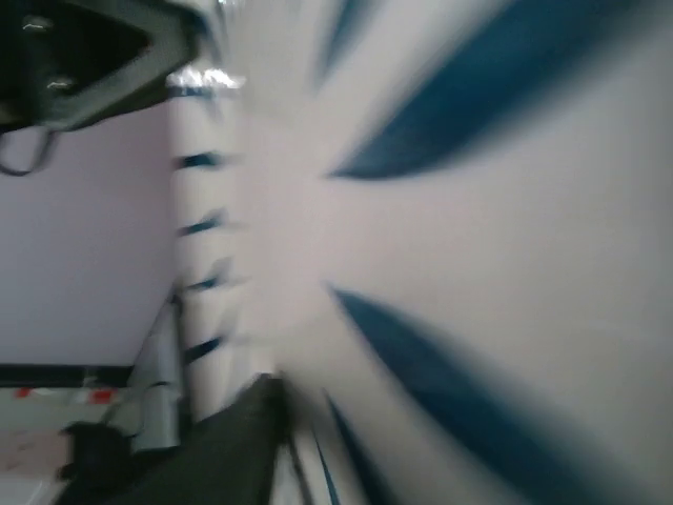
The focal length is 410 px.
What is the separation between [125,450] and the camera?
426 millimetres

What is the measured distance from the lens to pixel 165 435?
56.5 cm

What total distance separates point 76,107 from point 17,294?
0.573m

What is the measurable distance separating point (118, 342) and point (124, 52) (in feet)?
2.246

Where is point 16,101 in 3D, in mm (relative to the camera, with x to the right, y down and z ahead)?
(-141, -66, 180)

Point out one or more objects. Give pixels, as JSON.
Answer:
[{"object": "striped plate", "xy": [473, 210]}]

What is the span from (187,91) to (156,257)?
1.754ft

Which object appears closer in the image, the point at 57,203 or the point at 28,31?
the point at 28,31

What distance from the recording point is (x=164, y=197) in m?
0.580

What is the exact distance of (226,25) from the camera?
0.497 ft

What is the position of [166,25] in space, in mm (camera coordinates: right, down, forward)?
(-63, -83, 151)

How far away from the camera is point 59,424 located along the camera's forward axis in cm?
66.0

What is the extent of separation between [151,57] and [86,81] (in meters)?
0.039

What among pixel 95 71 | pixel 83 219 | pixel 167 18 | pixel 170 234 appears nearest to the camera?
pixel 167 18

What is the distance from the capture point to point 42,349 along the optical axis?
2.264 ft

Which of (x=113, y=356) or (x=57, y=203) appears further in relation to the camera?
(x=113, y=356)

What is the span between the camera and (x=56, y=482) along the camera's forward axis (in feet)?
1.202

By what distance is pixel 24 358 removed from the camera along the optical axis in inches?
27.08
